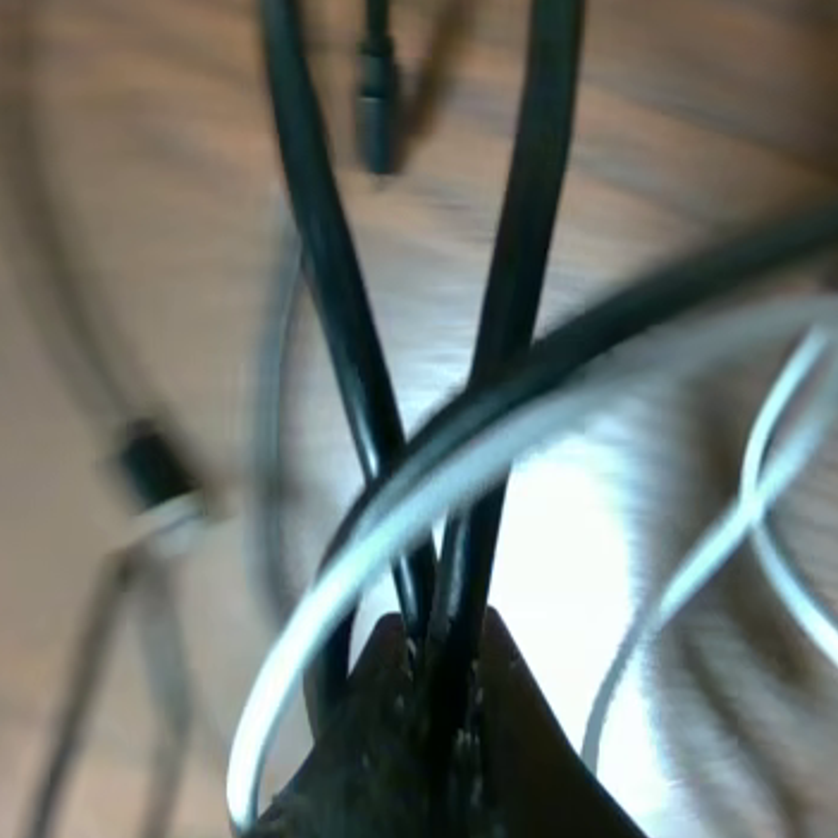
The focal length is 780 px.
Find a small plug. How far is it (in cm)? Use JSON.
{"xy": [376, 53], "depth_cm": 14.4}
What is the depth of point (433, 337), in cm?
16.0
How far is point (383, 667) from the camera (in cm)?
7.8
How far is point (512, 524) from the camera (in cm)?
16.4
